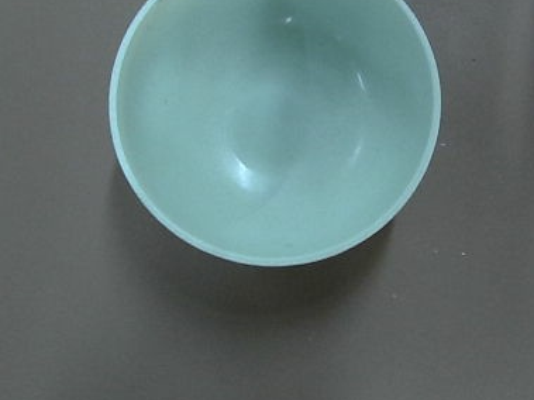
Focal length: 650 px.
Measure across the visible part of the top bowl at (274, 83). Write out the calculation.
Actual span ≈ 13.4 cm
Edges: (110, 104), (438, 104)
Span in the image = 438 − 110 = 328 px
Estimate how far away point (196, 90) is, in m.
0.310
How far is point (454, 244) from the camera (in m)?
0.310
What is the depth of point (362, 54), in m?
0.305
